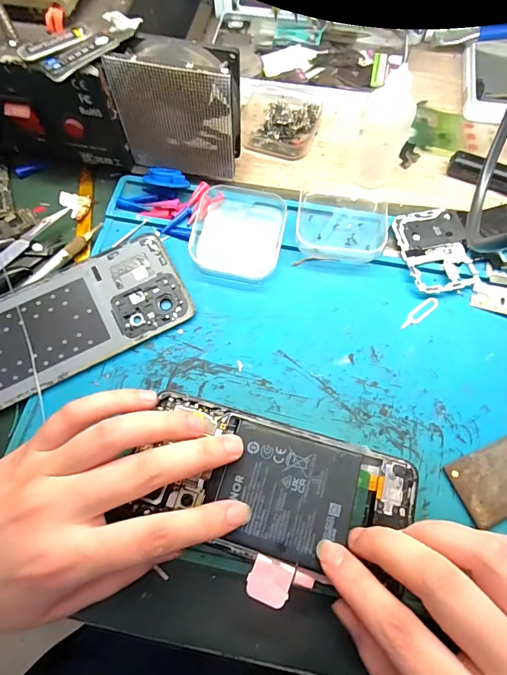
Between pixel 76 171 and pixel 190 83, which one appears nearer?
pixel 190 83

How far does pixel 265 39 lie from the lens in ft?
1.197

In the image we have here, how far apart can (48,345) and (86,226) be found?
9.9 cm

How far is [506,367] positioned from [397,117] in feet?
0.586

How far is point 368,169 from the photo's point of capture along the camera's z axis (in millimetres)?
290

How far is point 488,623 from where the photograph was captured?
0.147 m

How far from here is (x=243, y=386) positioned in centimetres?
24.5

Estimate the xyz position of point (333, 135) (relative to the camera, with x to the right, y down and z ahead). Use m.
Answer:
(0.069, -0.173, 0.328)

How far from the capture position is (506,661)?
0.460 feet

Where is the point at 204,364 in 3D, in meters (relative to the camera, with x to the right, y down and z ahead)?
(-0.032, 0.017, 0.251)

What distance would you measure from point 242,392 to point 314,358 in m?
0.052

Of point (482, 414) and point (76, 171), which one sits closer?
point (482, 414)

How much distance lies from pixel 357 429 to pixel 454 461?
0.058 meters

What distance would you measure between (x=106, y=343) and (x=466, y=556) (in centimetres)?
22.6

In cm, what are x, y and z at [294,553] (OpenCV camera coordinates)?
(2.2, 11.2, 19.9)

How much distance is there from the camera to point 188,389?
0.245m

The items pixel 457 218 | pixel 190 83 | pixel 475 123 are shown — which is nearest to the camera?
pixel 190 83

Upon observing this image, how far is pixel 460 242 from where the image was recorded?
27.3cm

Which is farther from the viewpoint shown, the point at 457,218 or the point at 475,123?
the point at 475,123

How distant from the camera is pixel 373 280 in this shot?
10.57 inches

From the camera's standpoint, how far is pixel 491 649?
143 millimetres

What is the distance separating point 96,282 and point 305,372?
0.507 feet

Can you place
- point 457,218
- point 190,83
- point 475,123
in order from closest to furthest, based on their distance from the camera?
point 190,83 → point 457,218 → point 475,123
